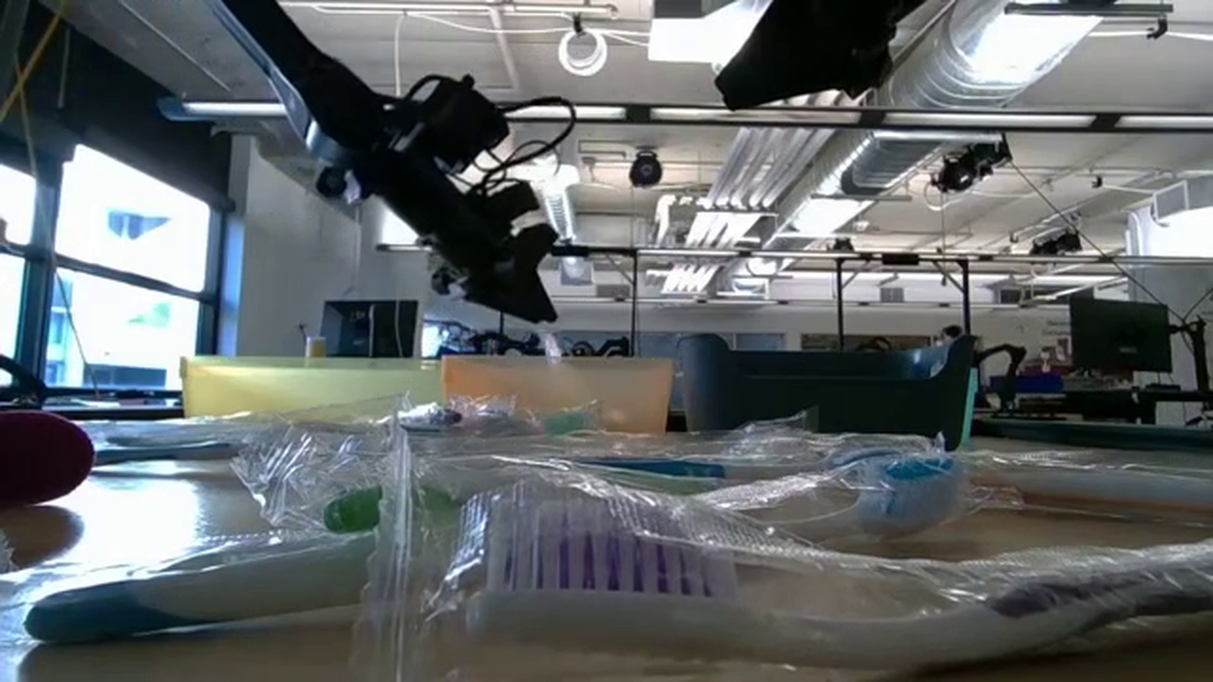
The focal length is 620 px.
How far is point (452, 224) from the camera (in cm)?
54.6
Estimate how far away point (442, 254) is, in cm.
56.6
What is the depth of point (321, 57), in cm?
49.8
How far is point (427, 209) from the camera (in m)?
0.535
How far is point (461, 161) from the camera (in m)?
0.566
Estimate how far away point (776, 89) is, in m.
0.406
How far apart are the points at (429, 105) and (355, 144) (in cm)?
8.6
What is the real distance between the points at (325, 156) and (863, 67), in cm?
43.1
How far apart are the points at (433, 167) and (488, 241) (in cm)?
7.8
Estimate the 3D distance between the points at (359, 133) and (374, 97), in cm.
3.2
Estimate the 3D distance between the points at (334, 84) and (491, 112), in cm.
13.4
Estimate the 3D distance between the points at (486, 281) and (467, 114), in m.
0.157
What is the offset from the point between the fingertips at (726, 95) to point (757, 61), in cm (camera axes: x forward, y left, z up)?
-3.1, -1.2, 0.8
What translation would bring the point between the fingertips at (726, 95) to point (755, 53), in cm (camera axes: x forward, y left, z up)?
-3.1, -1.1, 1.3
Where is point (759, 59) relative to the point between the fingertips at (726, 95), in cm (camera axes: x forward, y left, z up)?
-3.2, -1.3, 0.9
